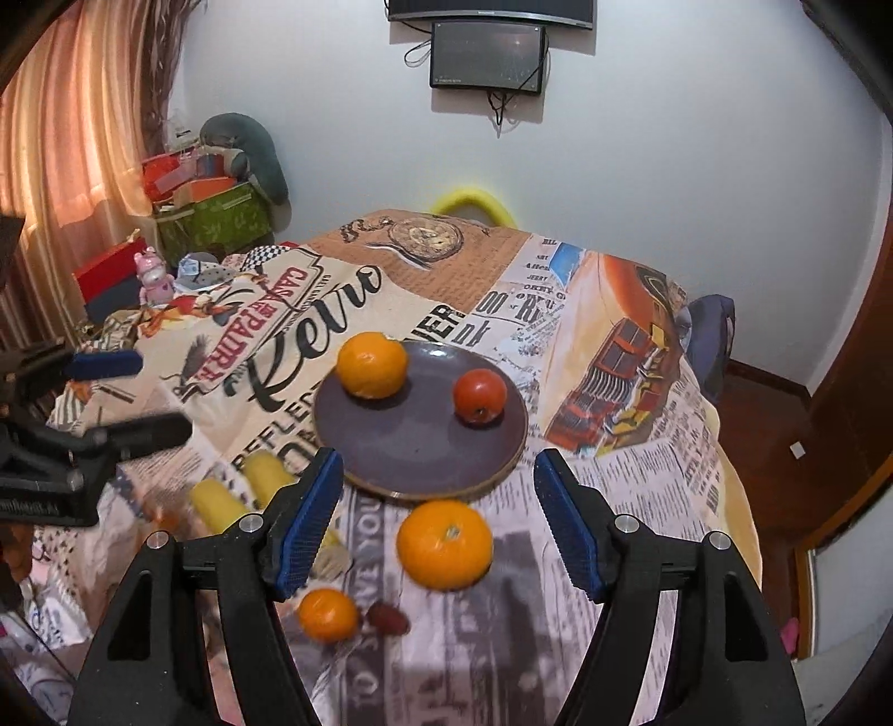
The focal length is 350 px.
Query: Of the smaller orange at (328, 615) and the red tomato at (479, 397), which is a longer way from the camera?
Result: The red tomato.
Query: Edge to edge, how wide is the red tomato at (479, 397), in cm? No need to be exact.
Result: About 5 cm.
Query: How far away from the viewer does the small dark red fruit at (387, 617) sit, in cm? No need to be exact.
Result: About 17 cm.
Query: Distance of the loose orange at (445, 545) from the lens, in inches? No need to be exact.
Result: About 8 in.
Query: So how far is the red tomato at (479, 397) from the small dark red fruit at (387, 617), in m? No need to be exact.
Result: About 0.19 m.
